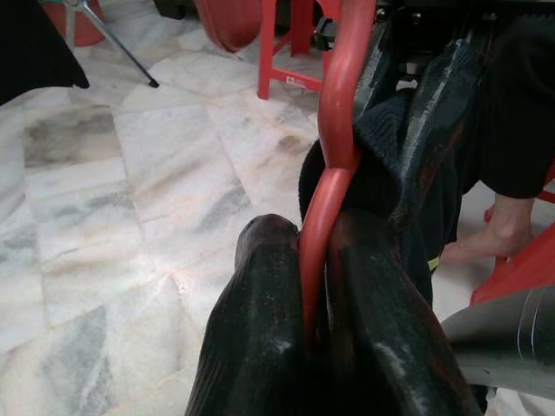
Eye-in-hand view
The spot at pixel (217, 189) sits 1.09 meters from the camera.
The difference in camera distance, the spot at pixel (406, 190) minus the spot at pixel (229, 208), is -0.96 meters.
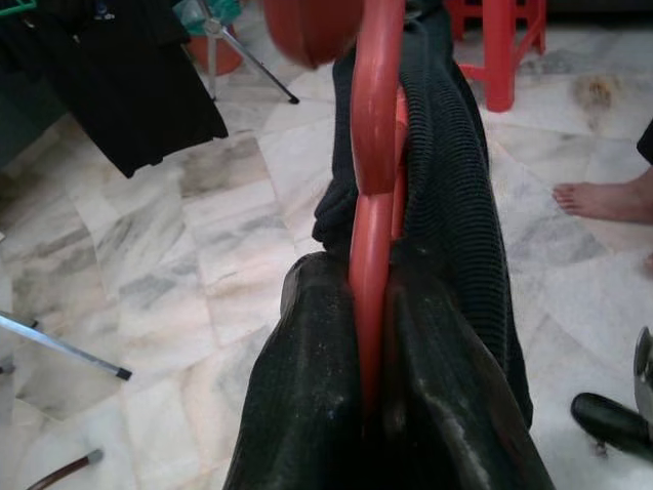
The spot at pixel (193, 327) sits 1.06 meters from the camera.
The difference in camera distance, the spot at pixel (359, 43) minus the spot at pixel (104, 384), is -0.97 meters.
